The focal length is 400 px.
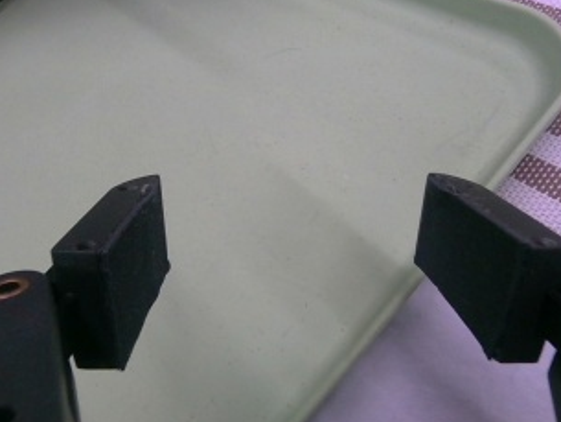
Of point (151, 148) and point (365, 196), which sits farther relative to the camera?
point (151, 148)

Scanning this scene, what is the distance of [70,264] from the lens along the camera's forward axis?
0.221 feet

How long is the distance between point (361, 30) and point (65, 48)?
17.5 cm

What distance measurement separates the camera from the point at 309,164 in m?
0.158

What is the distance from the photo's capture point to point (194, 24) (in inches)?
8.42

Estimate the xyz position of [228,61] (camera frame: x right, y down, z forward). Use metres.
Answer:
(-0.025, -0.073, 0.194)

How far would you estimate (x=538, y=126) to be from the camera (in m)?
0.130

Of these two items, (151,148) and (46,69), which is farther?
(46,69)

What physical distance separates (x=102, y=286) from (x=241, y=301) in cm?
7.5

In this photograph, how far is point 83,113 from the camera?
8.02 inches

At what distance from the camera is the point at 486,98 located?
153mm

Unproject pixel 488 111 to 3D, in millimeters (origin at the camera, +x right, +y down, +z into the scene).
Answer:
(76, -37, 150)

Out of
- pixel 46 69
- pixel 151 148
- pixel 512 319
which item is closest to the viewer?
pixel 512 319

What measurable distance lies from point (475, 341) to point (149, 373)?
0.344 feet

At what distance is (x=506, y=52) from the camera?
0.159 metres

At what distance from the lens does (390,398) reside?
118 mm

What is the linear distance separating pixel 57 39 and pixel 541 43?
0.255 metres

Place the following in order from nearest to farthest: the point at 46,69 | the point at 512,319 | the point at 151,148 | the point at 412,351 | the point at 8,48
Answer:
the point at 512,319
the point at 412,351
the point at 151,148
the point at 46,69
the point at 8,48

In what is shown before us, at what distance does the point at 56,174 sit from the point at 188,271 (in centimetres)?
9.3

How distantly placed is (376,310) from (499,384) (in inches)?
1.49

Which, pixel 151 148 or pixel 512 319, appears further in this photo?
pixel 151 148

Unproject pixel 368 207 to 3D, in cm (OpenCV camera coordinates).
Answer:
(3.1, -0.1, 14.4)

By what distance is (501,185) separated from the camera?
140 millimetres
